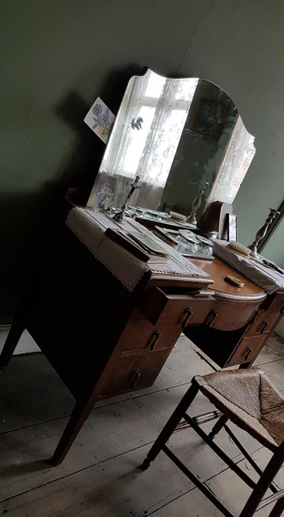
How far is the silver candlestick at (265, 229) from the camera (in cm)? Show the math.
Endpoints: (275, 209), (250, 255)
Physical span ≈ 30.2 cm
Apparent span = √((275 − 250)² + (255 − 209)²) = 52 px
Focal length ≈ 340 px
Distance from the camera = focal length × physical span / apparent span = 340 × 30.2 / 52 = 197.5 cm
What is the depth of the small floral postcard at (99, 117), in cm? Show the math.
Endpoints: (98, 97), (105, 144)
Physical span ≈ 20.1 cm
Apparent span = √((105 − 98)² + (144 − 97)²) = 48 px
Distance from the camera = focal length × physical span / apparent span = 340 × 20.1 / 48 = 142.4 cm
